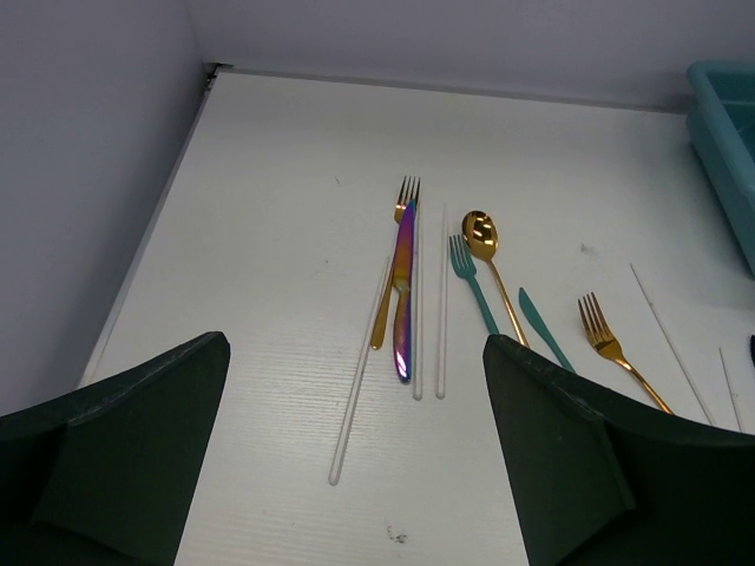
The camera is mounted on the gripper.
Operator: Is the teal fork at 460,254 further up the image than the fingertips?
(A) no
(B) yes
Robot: (B) yes
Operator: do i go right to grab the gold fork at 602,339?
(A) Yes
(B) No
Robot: (A) Yes
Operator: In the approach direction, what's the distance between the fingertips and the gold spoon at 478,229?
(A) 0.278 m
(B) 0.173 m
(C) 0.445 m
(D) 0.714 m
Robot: (A) 0.278 m
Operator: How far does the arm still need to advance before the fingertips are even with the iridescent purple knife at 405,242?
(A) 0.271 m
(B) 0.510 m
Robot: (A) 0.271 m
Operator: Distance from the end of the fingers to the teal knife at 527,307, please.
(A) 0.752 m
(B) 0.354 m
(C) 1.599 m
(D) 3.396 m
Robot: (B) 0.354 m
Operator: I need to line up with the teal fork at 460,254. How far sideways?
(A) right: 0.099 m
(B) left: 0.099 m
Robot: (A) right: 0.099 m
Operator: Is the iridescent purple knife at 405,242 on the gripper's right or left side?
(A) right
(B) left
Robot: (A) right
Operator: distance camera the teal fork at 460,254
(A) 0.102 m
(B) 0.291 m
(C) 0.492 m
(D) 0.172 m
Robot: (C) 0.492 m
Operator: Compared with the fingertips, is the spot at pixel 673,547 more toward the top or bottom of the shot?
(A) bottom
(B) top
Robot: (A) bottom
